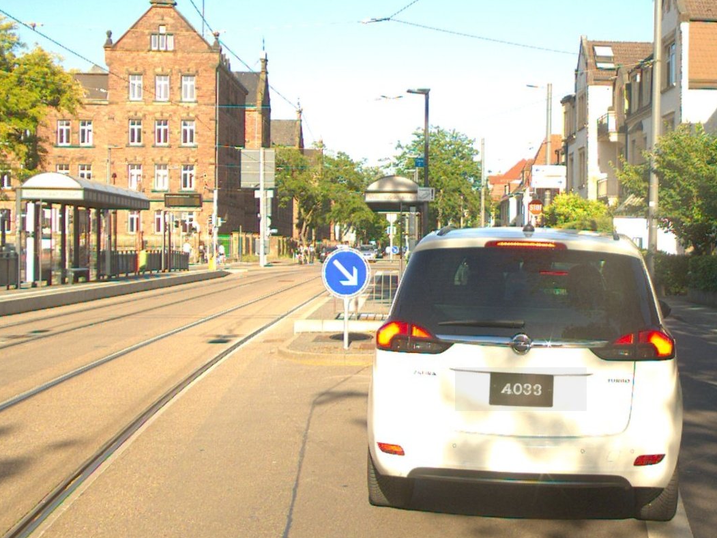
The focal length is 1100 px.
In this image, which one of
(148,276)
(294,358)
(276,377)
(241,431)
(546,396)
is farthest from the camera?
(148,276)

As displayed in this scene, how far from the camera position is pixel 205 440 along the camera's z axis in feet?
29.3

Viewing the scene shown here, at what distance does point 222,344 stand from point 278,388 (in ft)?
18.4

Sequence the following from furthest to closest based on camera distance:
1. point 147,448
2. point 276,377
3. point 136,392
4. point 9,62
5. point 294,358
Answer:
point 9,62 → point 294,358 → point 276,377 → point 136,392 → point 147,448

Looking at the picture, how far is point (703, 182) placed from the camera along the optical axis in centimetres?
2926

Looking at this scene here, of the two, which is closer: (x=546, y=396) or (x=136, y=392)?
(x=546, y=396)

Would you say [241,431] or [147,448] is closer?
[147,448]

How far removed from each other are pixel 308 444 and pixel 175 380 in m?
4.57

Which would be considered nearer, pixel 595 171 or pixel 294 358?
pixel 294 358

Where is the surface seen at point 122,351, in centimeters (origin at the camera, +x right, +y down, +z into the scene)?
(-338, 114, 1639)

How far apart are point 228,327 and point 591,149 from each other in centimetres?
4825

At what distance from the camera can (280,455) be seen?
26.9 feet

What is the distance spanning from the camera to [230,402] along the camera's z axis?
1116 centimetres

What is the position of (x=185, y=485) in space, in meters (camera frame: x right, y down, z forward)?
(-1.10, 1.32, 7.26)

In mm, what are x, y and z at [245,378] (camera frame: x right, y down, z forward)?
(-1290, 1207, 12993)

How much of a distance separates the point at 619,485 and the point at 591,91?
205ft

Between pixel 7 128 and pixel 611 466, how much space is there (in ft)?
174

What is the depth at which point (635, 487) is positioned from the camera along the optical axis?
20.4ft

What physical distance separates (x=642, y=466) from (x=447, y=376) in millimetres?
1120

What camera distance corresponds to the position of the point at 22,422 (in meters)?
9.97

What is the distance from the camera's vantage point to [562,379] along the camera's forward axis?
5850 mm

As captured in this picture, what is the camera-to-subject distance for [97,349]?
16879 millimetres

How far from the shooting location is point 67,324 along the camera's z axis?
72.7ft
